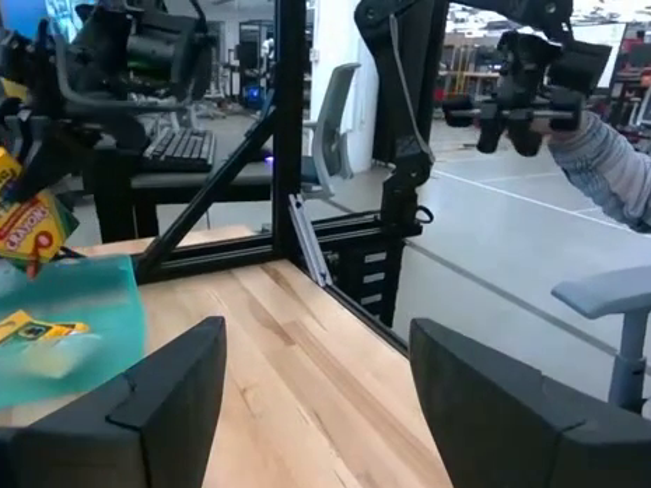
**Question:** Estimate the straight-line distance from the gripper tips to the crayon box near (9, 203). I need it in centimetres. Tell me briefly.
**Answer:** 39.8 cm away.

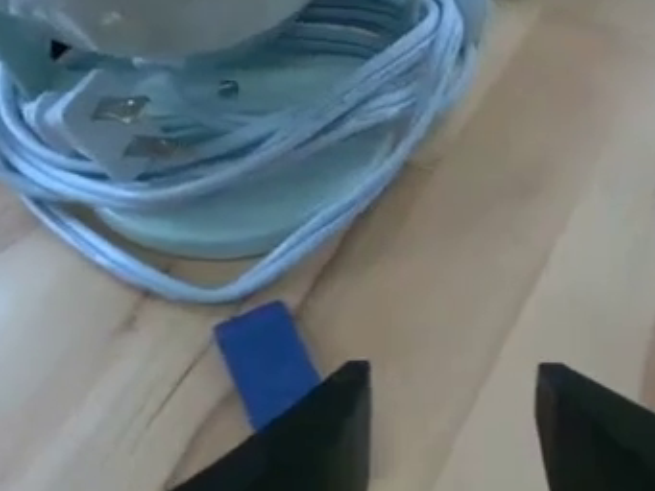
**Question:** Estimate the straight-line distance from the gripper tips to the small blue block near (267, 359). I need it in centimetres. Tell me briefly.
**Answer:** 6.7 cm away.

